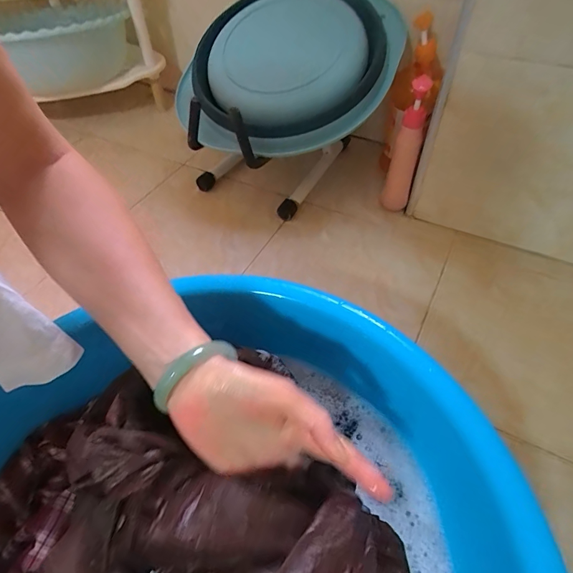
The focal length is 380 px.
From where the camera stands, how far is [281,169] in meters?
0.837

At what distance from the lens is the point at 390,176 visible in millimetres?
715

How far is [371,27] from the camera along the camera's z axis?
62.0 centimetres

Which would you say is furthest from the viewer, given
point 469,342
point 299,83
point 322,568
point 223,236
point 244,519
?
point 223,236

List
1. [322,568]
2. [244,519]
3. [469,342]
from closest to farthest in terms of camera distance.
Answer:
[322,568] < [244,519] < [469,342]

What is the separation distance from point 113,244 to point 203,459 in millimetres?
174

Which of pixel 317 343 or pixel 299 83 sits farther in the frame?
pixel 299 83

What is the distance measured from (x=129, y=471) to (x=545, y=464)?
455mm

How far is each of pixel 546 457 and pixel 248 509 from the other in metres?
0.381

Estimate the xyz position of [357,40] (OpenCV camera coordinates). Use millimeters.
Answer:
(116, -401, 619)

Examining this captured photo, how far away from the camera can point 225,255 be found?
680mm

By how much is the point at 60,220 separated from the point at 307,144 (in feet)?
1.377

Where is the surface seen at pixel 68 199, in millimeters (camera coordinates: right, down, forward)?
(-165, -66, 287)

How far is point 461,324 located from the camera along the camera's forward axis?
556 millimetres

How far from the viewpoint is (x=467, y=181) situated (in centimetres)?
60.9

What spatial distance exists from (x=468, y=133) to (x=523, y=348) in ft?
1.025

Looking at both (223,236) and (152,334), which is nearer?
(152,334)

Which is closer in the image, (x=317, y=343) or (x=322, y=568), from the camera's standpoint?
(x=322, y=568)

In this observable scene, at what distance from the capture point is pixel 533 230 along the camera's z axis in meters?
0.627

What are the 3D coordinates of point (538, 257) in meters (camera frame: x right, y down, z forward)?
(0.426, -0.049, 0.640)

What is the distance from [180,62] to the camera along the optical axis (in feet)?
3.147

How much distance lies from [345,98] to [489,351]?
1.431 ft

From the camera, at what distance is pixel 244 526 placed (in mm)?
257
